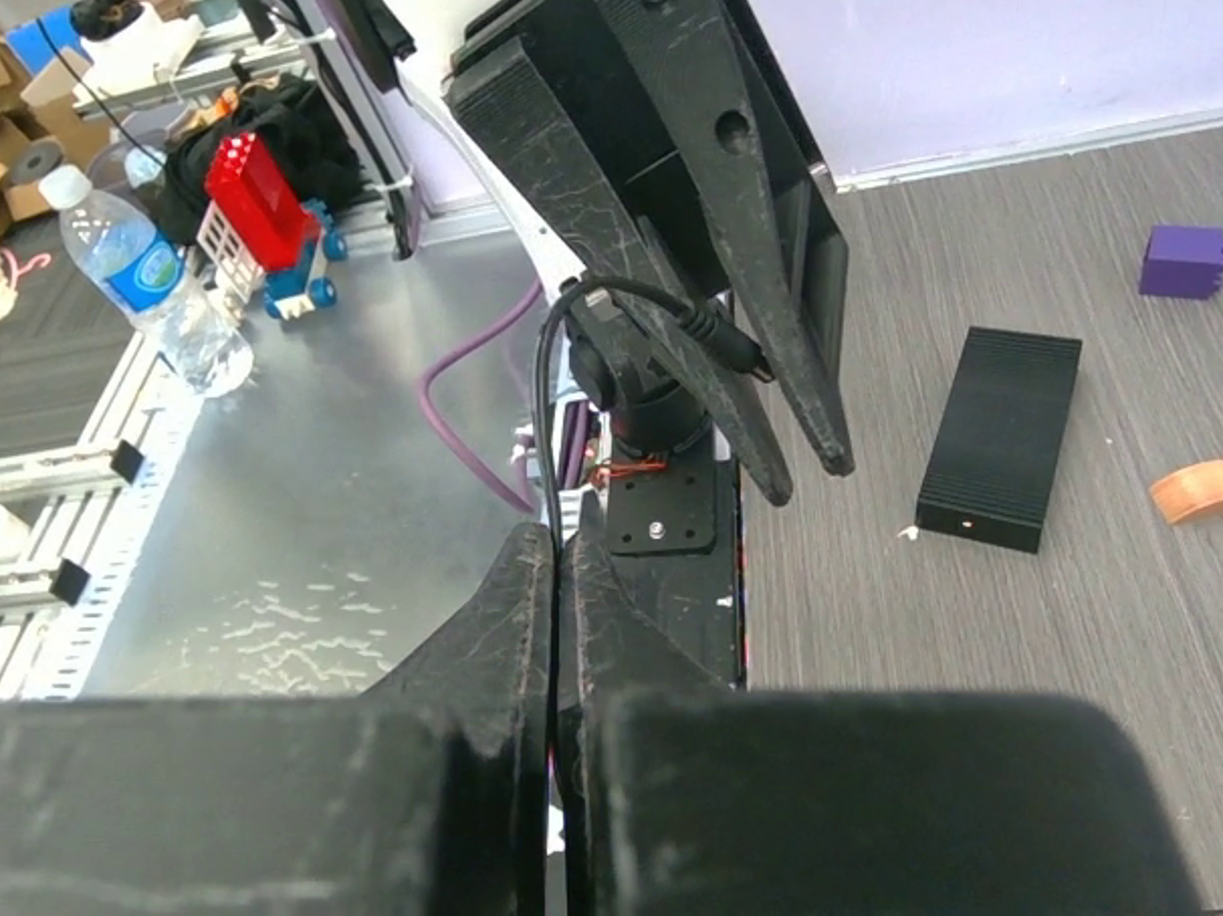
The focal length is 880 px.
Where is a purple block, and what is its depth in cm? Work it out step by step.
Location: (1183, 265)
Edges: (1182, 297), (1186, 227)
Size in the image = sqrt((1186 - 1182)^2 + (297 - 227)^2) = 70 px
Actual size ≈ 4.4 cm
Distance = focal length * actual size / size in the image = 880 * 4.4 / 70 = 55.3 cm
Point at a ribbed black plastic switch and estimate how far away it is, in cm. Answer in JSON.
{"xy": [981, 503], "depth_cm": 48.1}
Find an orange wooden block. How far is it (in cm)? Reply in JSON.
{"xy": [1213, 487], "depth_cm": 45.9}
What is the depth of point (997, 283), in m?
0.604
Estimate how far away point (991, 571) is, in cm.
48.3
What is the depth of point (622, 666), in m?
0.086
